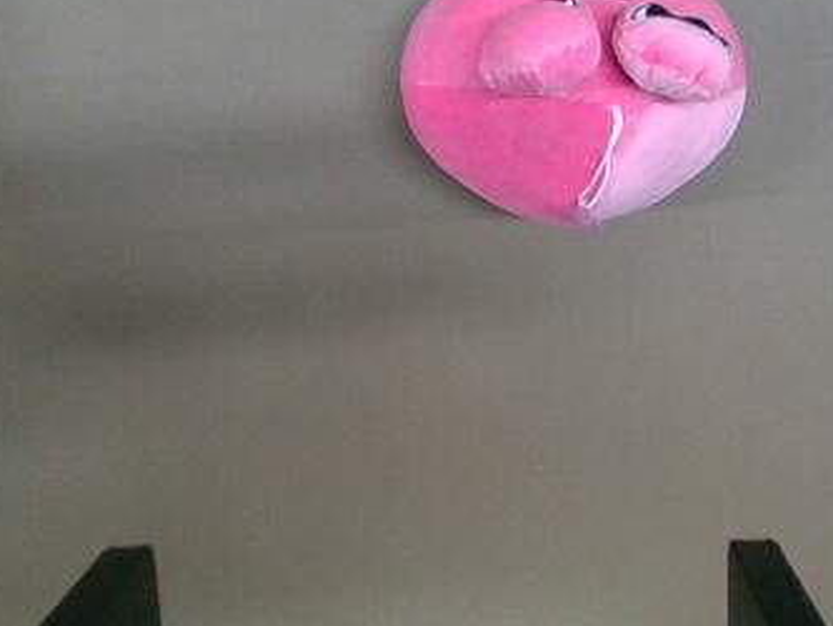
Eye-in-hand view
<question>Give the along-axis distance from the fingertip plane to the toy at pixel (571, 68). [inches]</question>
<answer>Roughly 10.4 inches ahead of the tips.</answer>
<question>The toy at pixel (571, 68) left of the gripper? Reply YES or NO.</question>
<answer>NO</answer>
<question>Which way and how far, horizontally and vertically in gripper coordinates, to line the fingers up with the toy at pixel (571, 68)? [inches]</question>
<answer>You'd move 1.6 inches right and 3.5 inches up.</answer>
